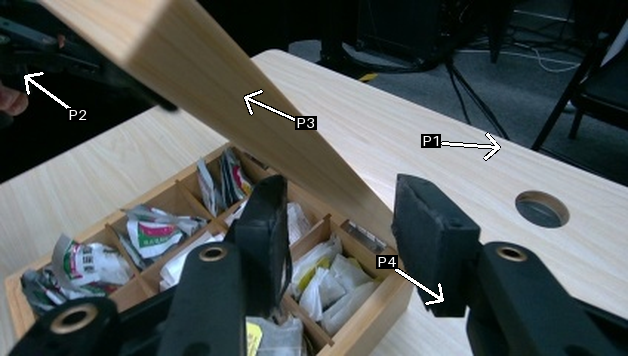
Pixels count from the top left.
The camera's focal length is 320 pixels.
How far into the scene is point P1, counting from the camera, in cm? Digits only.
40.7
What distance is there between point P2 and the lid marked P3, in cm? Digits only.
24.8
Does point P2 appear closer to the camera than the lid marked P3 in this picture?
Nope
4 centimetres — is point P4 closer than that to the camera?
Nope
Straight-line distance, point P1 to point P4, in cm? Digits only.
39.7
